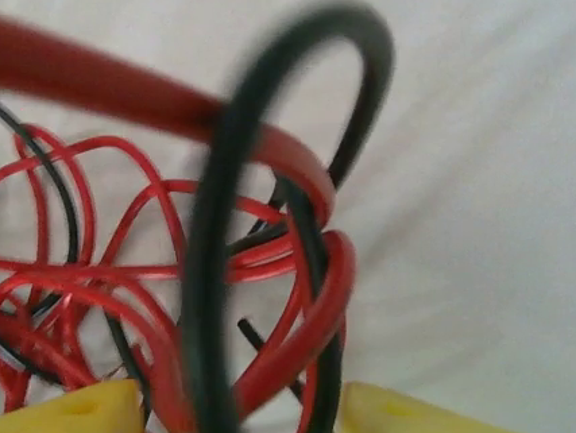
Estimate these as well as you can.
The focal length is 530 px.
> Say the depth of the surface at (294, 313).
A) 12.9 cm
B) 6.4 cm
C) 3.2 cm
A
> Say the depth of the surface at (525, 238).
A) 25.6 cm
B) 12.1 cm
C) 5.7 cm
B
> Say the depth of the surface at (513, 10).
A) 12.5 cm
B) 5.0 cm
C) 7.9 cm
A
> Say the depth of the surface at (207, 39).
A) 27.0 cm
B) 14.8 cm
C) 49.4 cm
B
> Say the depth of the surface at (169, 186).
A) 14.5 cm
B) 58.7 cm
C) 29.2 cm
A
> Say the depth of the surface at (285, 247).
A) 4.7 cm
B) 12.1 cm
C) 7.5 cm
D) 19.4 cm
B
